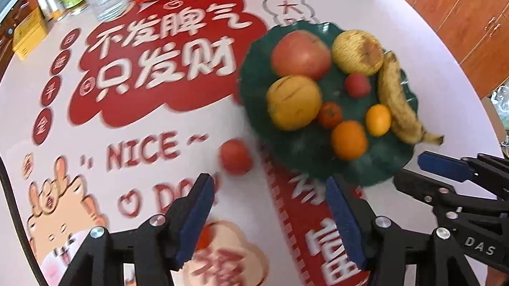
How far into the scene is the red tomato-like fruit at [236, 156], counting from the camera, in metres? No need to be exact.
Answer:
0.19 m or so.
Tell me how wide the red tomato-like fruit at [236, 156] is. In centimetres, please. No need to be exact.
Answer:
3 cm, roughly.
